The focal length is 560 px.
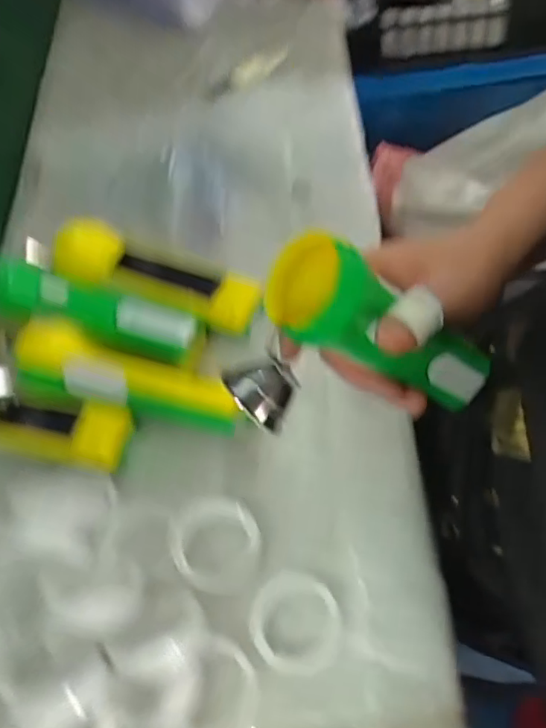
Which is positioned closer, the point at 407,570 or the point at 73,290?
the point at 407,570

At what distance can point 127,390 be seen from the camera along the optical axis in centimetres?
40.8

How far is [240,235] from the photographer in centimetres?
54.5

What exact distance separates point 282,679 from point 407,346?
201 millimetres

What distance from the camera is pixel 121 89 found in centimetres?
69.1

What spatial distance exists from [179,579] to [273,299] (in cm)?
18.1

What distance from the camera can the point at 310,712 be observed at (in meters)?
0.29

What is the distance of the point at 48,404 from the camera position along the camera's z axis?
425 mm

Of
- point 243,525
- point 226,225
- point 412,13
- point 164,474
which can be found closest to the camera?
point 243,525

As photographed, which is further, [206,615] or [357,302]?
[206,615]

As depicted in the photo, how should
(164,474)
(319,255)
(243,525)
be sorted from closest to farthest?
(319,255), (243,525), (164,474)

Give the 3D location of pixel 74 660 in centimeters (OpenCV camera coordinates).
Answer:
(-10.5, 16.3, 30.7)

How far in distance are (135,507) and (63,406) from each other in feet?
0.31

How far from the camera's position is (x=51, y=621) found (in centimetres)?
31.4

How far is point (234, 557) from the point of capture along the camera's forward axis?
34.8 cm

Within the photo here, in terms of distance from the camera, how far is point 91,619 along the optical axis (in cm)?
31.8

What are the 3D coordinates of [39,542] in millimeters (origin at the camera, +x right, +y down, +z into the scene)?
(-134, 109, 349)

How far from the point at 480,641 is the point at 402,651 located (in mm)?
167

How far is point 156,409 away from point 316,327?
0.565ft

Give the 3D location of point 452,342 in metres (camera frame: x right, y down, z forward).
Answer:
(0.108, -0.011, 0.324)

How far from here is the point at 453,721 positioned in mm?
275

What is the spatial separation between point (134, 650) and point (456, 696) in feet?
0.60

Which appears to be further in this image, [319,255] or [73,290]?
[73,290]
